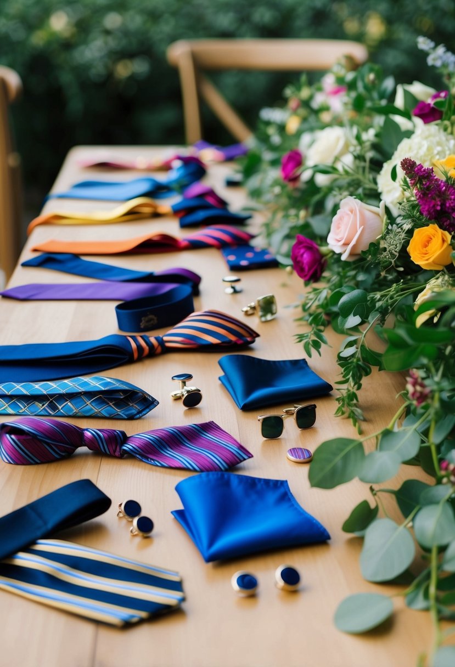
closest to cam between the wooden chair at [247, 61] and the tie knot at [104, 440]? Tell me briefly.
The tie knot is in front.
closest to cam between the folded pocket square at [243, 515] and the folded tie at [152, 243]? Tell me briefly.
The folded pocket square is in front.
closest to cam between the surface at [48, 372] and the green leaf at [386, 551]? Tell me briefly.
The green leaf at [386, 551] is in front.
